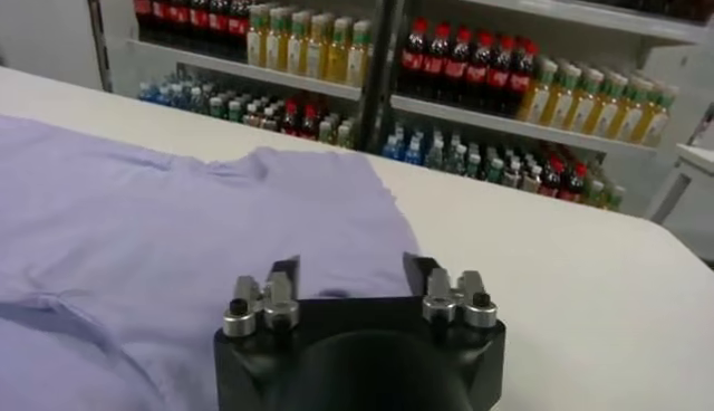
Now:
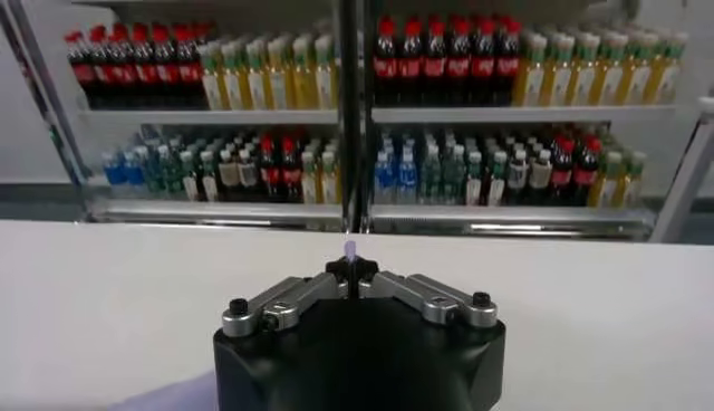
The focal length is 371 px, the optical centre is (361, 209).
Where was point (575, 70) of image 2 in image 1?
[576, 99]
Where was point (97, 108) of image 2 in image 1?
[145, 40]
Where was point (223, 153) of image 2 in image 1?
[250, 106]
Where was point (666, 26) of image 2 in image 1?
[663, 79]
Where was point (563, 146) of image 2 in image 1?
[554, 167]
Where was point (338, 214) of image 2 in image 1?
hidden
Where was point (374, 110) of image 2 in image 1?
[393, 96]
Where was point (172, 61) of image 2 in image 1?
[223, 13]
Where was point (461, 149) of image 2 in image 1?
[463, 148]
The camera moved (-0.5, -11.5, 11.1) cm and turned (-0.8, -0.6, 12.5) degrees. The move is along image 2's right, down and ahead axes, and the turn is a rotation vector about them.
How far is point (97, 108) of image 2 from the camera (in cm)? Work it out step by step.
Same point in image 1: (145, 40)
Lens distortion: small
Without the rotation = (145, 40) rotated by (0.8, 0.6, -12.5) degrees = (117, 85)
Disparity in y = 85 − 108 = -23 px
Pixels from centre = 85 − 209 = -124 px
Depth = (focal length × move down − pixels from centre × move ahead) ÷ disparity = (371 × (-11.5) − (-124) × 11.1) ÷ (-23) = (-4266.5 − (-1376.4)) ÷ (-23) = -2890.1 ÷ (-23) = 125.7 cm
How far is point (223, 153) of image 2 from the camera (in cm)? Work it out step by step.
Same point in image 1: (250, 106)
Lens distortion: small
Without the rotation = (250, 106) rotated by (0.8, 0.6, -12.5) degrees = (234, 127)
Disparity in y = 127 − 153 = -26 px
Pixels from centre = 127 − 209 = -82 px
Depth = (focal length × move down − pixels from centre × move ahead) ÷ disparity = (371 × (-11.5) − (-82) × 11.1) ÷ (-26) = (-4266.5 − (-910.2)) ÷ (-26) = -3356.3 ÷ (-26) = 129.1 cm
